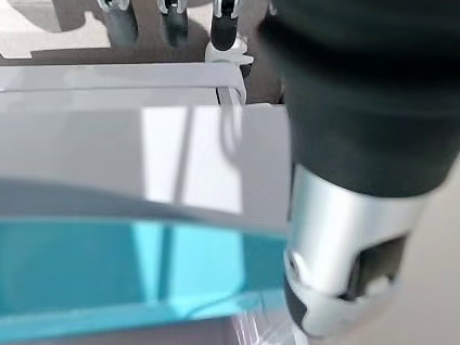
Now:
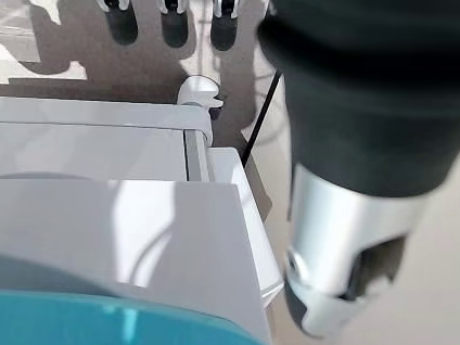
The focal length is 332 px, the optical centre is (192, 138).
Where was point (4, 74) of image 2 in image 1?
[26, 47]
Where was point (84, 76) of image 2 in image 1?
[106, 43]
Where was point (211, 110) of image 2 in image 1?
[241, 66]
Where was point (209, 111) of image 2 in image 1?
[240, 67]
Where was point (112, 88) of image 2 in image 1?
[135, 53]
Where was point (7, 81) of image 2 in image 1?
[29, 55]
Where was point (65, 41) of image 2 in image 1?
[84, 6]
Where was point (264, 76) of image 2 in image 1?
hidden
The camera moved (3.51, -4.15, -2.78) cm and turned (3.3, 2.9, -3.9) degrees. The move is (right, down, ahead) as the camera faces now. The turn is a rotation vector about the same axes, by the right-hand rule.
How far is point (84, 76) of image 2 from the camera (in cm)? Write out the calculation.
Match in image 1: (106, 43)
Lens distortion: small
With the camera's turn undone = (106, 43) rotated by (-3.3, -2.9, 3.9) degrees = (95, 56)
Disparity in y = 56 − 76 = -20 px
Pixels from centre = 56 − 138 = -82 px
Depth = (focal length × move down − pixels from centre × move ahead) / disparity = (332 × (-4.15) − (-82) × (-2.78)) / (-20) = (-1377.8 − 227.96) / (-20) = -1605.76 / (-20) = 80.3 cm
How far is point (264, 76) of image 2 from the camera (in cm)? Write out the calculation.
Match in image 1: hidden, so can't triangulate
Depth ≈ 81.0 cm
